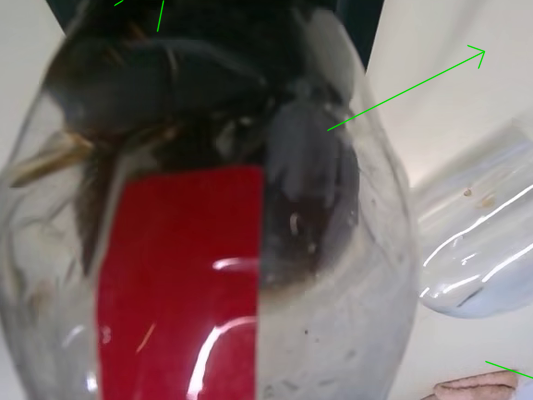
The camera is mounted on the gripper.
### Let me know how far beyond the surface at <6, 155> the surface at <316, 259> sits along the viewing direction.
6.1 cm

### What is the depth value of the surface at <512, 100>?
16.7 cm

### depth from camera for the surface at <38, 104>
11.2 cm

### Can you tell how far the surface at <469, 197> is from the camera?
18.3 cm

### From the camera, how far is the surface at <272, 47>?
6.3 cm

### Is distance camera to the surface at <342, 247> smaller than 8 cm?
no

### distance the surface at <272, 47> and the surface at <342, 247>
14.3 cm

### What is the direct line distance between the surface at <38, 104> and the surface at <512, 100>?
19.4 cm

